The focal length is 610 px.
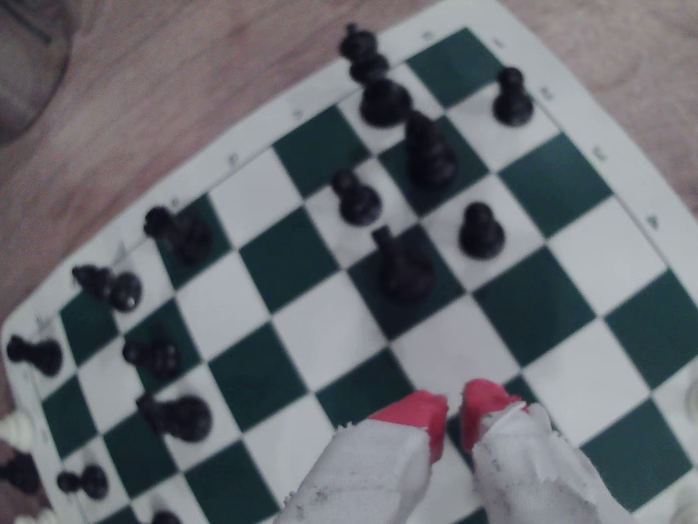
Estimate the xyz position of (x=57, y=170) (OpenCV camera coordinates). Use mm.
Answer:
(-180, -56, 317)

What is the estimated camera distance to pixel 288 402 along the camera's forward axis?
0.235m

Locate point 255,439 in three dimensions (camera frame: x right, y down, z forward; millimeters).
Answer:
(-39, 72, 234)

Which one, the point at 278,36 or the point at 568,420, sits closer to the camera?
the point at 568,420

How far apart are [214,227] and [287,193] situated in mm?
37

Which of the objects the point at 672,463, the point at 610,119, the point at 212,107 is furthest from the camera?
the point at 212,107

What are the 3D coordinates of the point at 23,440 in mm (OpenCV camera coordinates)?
(-180, 94, 261)

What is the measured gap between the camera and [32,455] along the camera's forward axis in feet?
0.868

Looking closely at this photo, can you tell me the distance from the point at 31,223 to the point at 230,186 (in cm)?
14.5

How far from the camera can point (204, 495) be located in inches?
9.16

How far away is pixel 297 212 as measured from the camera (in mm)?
258

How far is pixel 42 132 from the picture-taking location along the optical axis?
33.5 cm

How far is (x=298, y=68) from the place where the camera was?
0.938ft

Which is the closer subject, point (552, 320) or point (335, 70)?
point (552, 320)

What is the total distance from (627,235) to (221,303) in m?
0.171

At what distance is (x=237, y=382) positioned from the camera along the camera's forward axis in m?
0.243

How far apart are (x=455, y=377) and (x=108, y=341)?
16.4 cm

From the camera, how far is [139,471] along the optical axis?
244 mm

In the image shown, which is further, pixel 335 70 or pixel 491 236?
pixel 335 70

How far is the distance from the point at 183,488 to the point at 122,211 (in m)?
0.142

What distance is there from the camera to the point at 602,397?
0.661ft

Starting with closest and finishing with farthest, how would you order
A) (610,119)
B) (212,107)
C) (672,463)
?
(672,463) → (610,119) → (212,107)

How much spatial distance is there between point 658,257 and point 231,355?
178 mm
